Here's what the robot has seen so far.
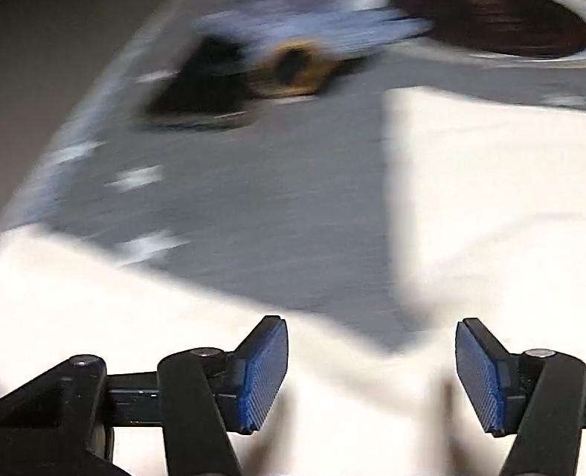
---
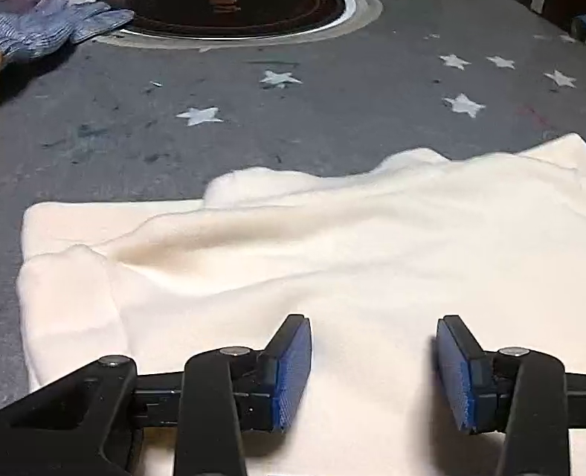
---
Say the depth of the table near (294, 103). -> The camera sees the table near (294, 103) at a depth of 32.2 cm.
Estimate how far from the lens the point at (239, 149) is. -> The point at (239, 149) sits 28.1 cm from the camera.
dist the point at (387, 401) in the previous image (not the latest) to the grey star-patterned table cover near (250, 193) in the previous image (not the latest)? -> The grey star-patterned table cover near (250, 193) in the previous image (not the latest) lies at a distance from the point at (387, 401) in the previous image (not the latest) of about 15.0 cm.
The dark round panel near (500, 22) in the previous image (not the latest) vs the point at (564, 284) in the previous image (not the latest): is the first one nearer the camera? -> No.
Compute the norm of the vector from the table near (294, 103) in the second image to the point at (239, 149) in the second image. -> The actual distance between the table near (294, 103) in the second image and the point at (239, 149) in the second image is close to 6.1 cm.
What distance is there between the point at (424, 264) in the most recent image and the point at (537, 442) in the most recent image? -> From the point at (424, 264) in the most recent image to the point at (537, 442) in the most recent image it is 13.0 cm.
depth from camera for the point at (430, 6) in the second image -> Seen from the camera, the point at (430, 6) in the second image lies at a depth of 50.3 cm.
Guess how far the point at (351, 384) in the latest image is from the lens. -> The camera is separated from the point at (351, 384) in the latest image by 14.9 cm.
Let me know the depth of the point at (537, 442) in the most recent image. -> The distance between the lens and the point at (537, 442) in the most recent image is 7.0 cm.
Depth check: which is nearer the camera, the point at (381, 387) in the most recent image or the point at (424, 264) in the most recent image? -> Of the point at (381, 387) in the most recent image and the point at (424, 264) in the most recent image, the camera is closer to the point at (381, 387) in the most recent image.
